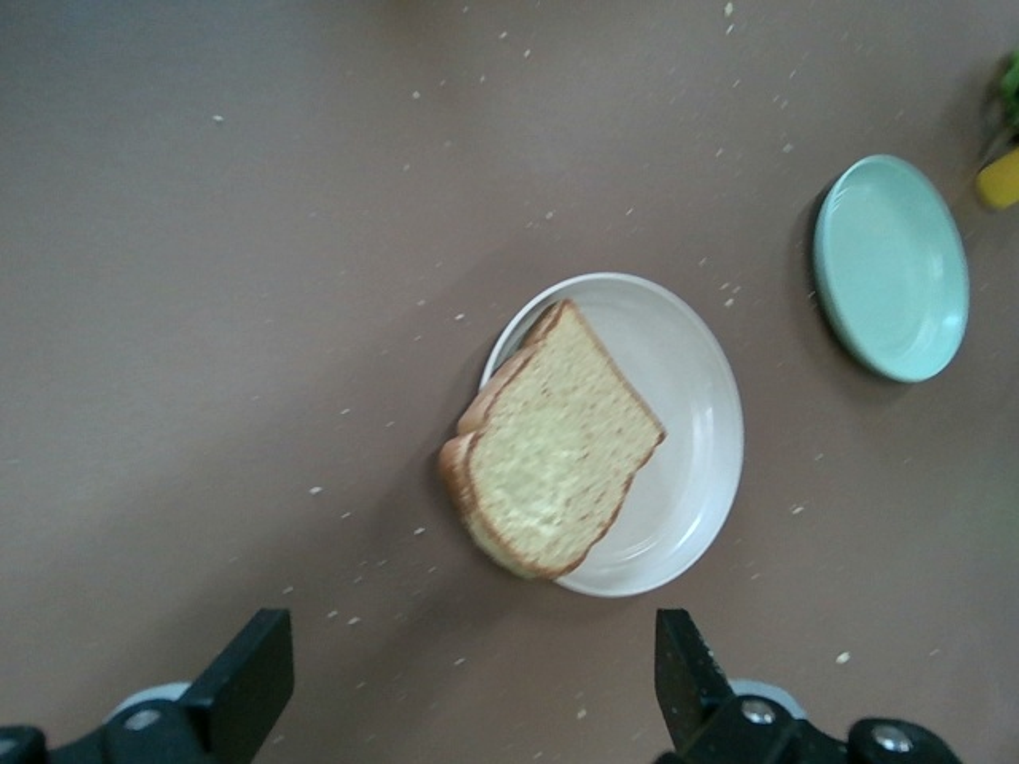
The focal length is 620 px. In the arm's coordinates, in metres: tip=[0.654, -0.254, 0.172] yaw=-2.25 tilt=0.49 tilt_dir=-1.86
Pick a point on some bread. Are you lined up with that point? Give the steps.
Bread: pixel (550, 446)
Spot straight below the gripper: (348, 537)
Error right in the picture ≈ 0.102 m
Error up in the picture ≈ 0.047 m
Picture right, in the arm's axes = (cos(yaw), sin(yaw)) = (cos(-2.25), sin(-2.25)) = (-0.628, -0.778)
Picture up, in the arm's axes = (-sin(yaw), cos(yaw)) = (0.778, -0.628)
Move = error right * picture right + error up * picture up = 0.102 * (-0.628, -0.778) + 0.047 * (0.778, -0.628) = (-0.027, -0.109) m
Target = tip + move = (0.654, -0.254) + (-0.027, -0.109) = (0.627, -0.363) m
Distance to move = sqrt((-0.027)^2 + (-0.109)^2) = 0.112 m
Lined up (within 0.02 m)? 0.112 >= 0.02, so no
